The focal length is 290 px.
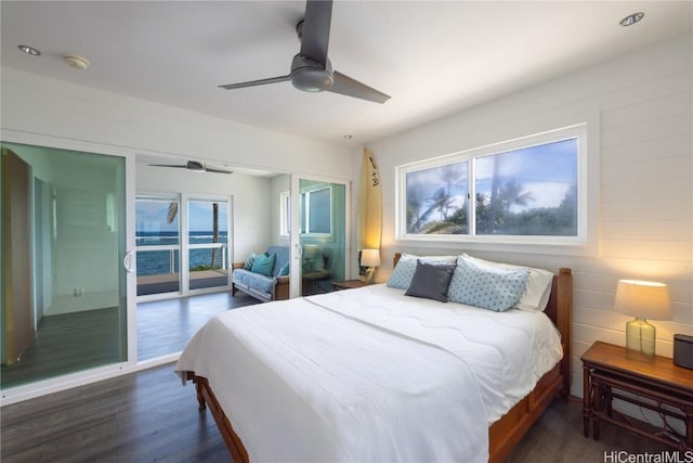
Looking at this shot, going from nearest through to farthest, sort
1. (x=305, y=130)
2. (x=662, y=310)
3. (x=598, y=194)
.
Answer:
(x=662, y=310) < (x=598, y=194) < (x=305, y=130)

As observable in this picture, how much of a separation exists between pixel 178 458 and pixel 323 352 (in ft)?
3.86

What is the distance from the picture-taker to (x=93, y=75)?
242cm

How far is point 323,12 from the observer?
1.38 meters

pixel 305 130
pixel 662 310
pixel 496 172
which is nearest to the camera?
pixel 662 310

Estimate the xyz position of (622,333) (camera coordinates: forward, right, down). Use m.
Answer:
(2.17, 2.08, 0.77)

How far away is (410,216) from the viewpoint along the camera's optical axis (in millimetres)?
3902

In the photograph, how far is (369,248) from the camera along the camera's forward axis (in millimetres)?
4129

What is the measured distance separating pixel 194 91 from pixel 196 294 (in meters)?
4.44

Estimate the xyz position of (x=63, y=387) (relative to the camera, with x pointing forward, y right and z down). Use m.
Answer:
(2.49, -2.46, 1.35)

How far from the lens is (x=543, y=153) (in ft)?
8.89

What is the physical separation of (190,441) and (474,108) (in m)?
3.76

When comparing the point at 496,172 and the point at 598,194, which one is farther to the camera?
the point at 496,172

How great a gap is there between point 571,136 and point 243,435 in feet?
10.5

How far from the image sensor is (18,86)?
236cm

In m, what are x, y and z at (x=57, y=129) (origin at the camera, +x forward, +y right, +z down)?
(2.51, -2.52, -0.89)

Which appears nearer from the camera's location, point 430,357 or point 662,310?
point 430,357

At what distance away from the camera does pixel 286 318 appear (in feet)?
6.77

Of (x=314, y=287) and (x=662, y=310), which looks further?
(x=314, y=287)

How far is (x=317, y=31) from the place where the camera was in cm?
145

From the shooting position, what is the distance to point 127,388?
8.25 feet

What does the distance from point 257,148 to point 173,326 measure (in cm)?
272

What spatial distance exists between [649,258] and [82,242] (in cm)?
472
